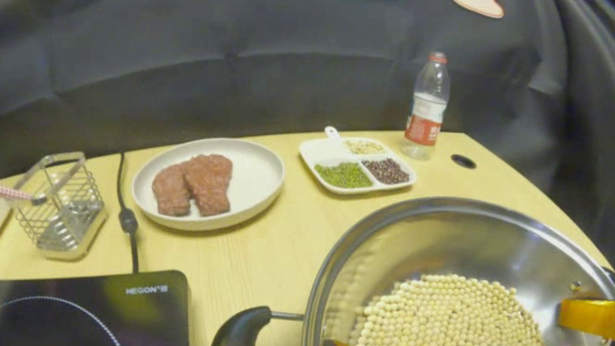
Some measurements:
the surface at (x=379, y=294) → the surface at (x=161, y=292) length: 17.2 cm
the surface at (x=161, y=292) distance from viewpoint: 18.7 cm
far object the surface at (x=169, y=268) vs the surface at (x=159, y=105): the surface at (x=159, y=105)
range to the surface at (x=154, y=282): 19.6 cm
